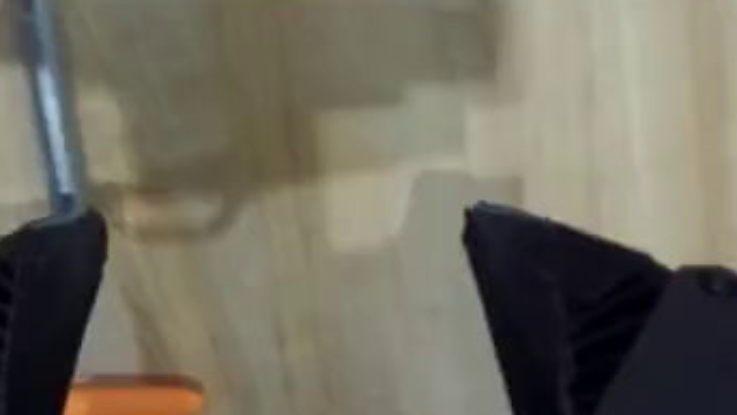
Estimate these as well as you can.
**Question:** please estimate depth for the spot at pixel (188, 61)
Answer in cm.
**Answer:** 23.4

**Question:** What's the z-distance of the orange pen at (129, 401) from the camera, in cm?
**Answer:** 24.8

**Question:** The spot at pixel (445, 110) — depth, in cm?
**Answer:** 26.4

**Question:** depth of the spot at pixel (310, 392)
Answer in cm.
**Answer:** 27.6

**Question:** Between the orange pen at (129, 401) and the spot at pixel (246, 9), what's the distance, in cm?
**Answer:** 13.0

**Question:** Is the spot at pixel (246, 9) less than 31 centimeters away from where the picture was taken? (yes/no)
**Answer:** Yes.

